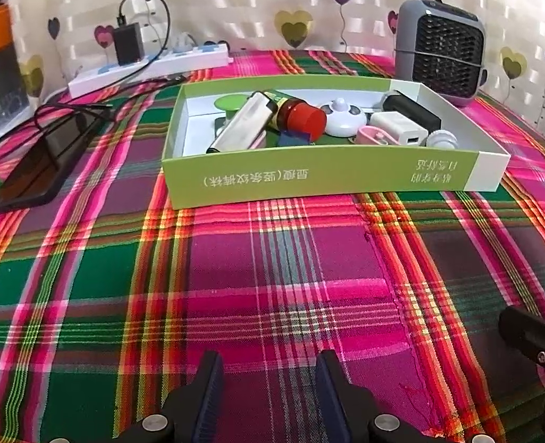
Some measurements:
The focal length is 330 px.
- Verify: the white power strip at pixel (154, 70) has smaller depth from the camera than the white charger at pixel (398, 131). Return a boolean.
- False
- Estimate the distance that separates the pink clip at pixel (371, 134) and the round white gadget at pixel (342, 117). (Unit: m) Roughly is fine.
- Best guess: 0.03 m.
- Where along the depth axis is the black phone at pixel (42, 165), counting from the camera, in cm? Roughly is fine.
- Roughly 24 cm.
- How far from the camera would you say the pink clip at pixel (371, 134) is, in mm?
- Around 240 mm.
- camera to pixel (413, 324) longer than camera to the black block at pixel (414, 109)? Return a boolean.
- False
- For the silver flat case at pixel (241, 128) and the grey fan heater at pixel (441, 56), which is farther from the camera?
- My answer is the grey fan heater.
